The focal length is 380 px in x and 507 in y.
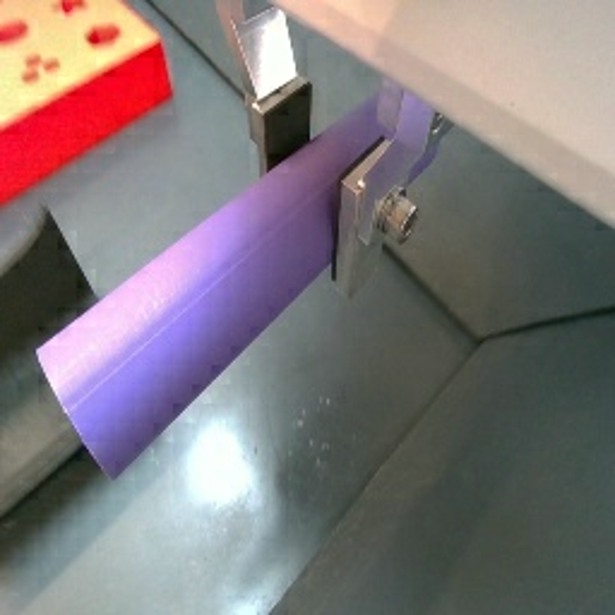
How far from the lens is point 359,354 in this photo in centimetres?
27.9

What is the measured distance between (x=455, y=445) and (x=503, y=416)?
0.098 ft

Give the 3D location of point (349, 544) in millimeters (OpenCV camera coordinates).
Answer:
(27, 98, 205)

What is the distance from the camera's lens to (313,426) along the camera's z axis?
256mm

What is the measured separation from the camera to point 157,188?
35.5 cm

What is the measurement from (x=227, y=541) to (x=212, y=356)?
146 mm

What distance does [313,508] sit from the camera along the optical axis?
0.23 meters

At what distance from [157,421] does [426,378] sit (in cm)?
21.2

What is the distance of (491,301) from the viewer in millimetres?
269

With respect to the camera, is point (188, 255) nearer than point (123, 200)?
Yes

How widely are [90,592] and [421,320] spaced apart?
25.6 centimetres

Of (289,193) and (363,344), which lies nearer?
(289,193)

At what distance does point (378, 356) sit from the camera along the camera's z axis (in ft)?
0.92

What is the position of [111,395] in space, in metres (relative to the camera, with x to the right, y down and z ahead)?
(-0.048, 0.017, 0.095)

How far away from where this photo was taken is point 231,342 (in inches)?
4.64

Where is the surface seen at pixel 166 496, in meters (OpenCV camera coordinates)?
(-0.084, 0.089, 0.235)

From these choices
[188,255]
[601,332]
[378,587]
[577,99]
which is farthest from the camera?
[601,332]

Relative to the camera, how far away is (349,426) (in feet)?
0.84

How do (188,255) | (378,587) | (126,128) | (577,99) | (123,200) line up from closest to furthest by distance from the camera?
(577,99)
(188,255)
(378,587)
(123,200)
(126,128)

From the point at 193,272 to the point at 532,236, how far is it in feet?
0.78

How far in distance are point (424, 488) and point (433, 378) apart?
80 millimetres

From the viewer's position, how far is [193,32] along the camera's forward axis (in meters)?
0.46
